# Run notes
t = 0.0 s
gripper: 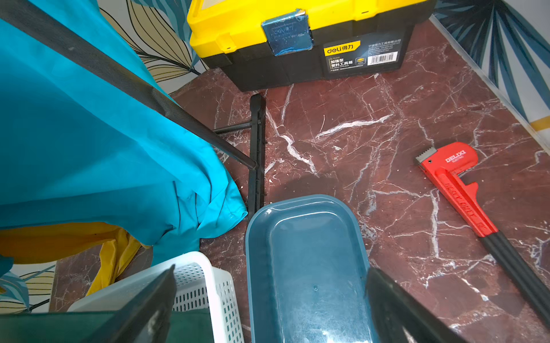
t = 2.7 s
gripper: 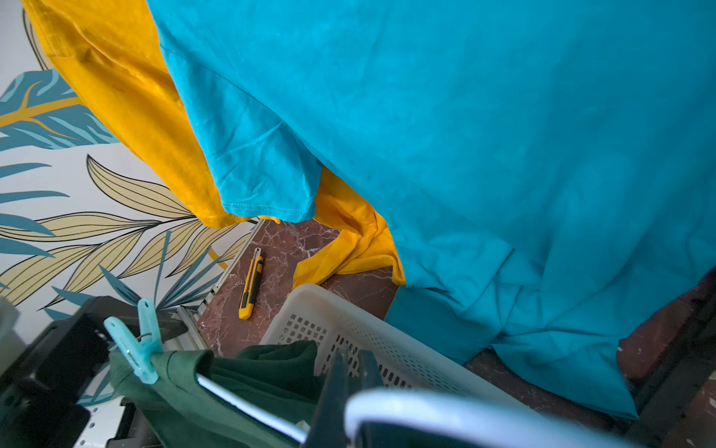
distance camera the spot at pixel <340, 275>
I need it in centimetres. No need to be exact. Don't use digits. forty-nine centimetres
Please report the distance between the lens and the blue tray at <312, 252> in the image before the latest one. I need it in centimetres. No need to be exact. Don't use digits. thirty-one centimetres
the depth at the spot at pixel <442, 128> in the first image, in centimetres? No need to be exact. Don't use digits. twenty-nine centimetres
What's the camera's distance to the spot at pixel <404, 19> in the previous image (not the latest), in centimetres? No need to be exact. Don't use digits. twenty-four centimetres
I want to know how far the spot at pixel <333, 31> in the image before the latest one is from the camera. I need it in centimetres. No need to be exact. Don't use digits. twenty-seven centimetres
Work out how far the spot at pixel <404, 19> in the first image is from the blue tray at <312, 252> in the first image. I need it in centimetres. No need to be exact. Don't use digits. thirty-three centimetres
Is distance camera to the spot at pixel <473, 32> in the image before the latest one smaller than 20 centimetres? nope
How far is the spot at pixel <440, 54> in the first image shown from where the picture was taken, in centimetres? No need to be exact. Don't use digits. thirty-two centimetres
